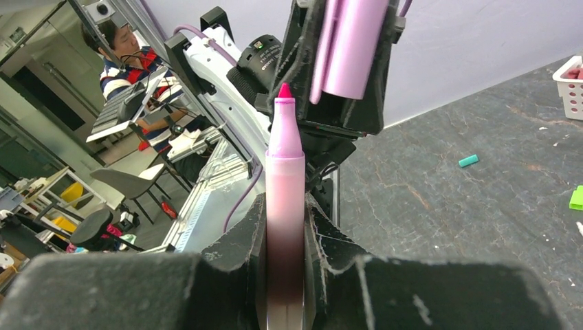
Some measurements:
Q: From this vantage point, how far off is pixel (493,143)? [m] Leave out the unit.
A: 0.536
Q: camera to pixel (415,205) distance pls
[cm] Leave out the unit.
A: 52.8
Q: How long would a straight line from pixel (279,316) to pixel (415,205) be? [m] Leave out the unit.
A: 0.477
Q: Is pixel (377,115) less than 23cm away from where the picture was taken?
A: Yes.
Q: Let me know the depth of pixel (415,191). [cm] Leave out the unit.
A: 55.1
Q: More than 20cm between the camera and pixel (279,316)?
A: No.
